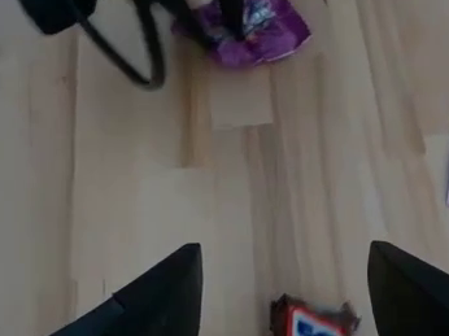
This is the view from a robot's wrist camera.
[request] After going 10 centimetres forward, am I still short of the purple candy packet at [277, 30]?
[reply] yes
[request] Tell me whether the purple candy packet at [277, 30] is above or below the gripper axis in the wrist view, and how far. (in centimeters) A rough figure will do. Number only. Positive means up.
[reply] +6
